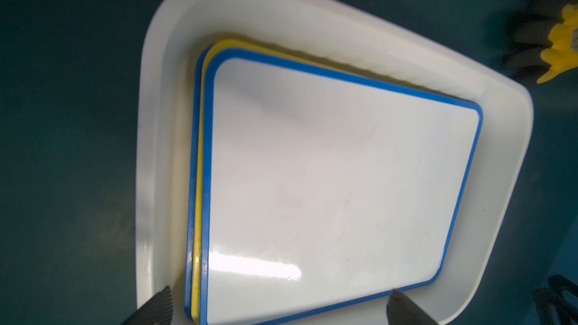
Which way, and how far, should the hand shift sideways to be centered on the whiteboard located at (334, 179)?
(1) 49 millimeters to the right
(2) 49 millimeters to the left
(1) 49 millimeters to the right
would 30 millimeters of forward travel leave the gripper short of the yellow-edged board located at (200, 196)
(1) No
(2) Yes
(2) Yes
State the lateral offset of the yellow-edged board located at (200, 196) with respect to the gripper tips.
(1) 56 millimeters to the right
(2) 56 millimeters to the left
(2) 56 millimeters to the left
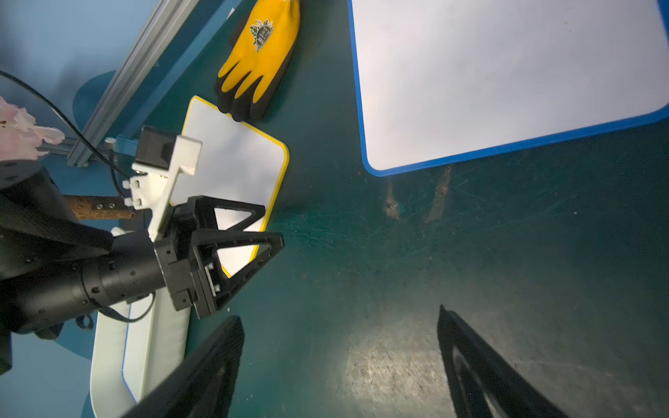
Which way, and how far, should the hand shift sideways to be centered on the yellow work glove?
(1) 101 millimeters to the left
(2) 101 millimeters to the right
(1) 101 millimeters to the left
would 600 millimeters of forward travel leave the gripper short of the yellow work glove
(1) No
(2) Yes
(1) No
State the lateral offset of the blue-framed whiteboard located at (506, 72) with respect to the gripper tips.
(1) 135 millimeters to the left
(2) 135 millimeters to the right
(2) 135 millimeters to the right
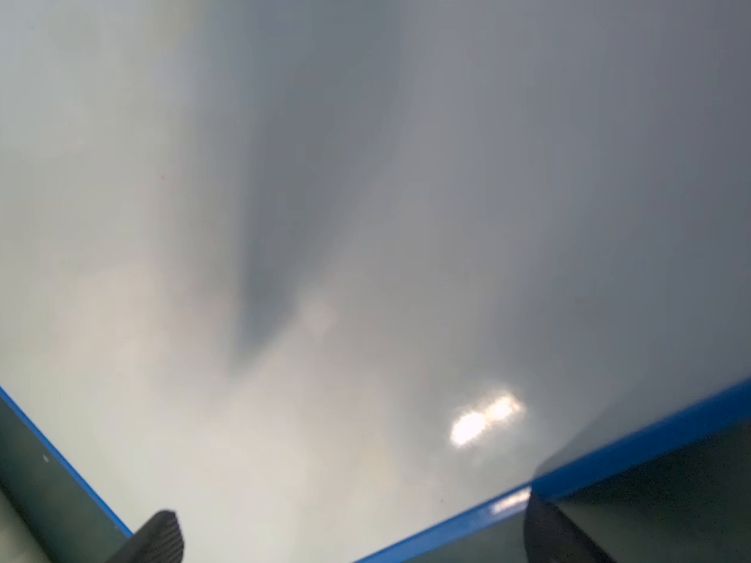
Which way, and how far, should the hand shift sideways to be centered on the whiteboard located at (389, 219)?
10 millimeters to the right.
would 70 millimeters of forward travel leave the gripper short of the whiteboard located at (389, 219)
(1) Yes
(2) No
(2) No
